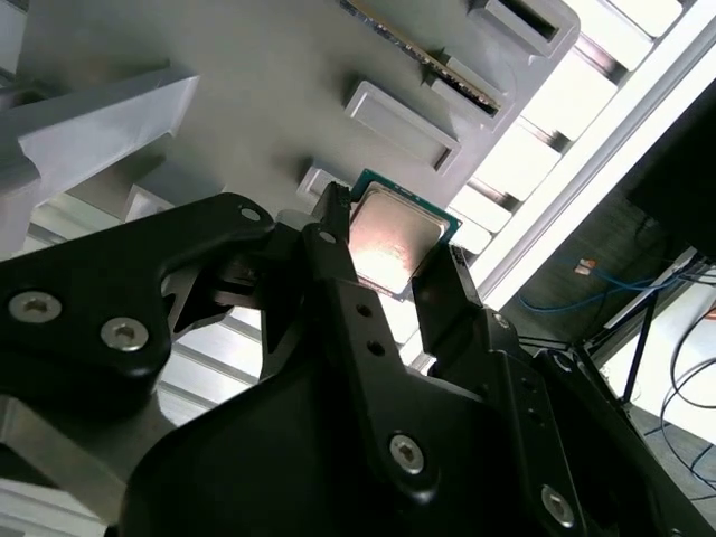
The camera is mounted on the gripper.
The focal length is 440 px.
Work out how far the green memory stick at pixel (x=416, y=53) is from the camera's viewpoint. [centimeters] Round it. ~19 centimeters
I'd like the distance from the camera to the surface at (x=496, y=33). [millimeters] ~199 millimeters
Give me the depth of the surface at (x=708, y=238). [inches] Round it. ~35 inches
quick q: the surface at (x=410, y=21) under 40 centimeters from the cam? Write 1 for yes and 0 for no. 1
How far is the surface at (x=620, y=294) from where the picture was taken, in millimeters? ~1233 millimeters
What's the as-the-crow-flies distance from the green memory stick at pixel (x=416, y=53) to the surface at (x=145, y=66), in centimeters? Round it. ~13 centimeters
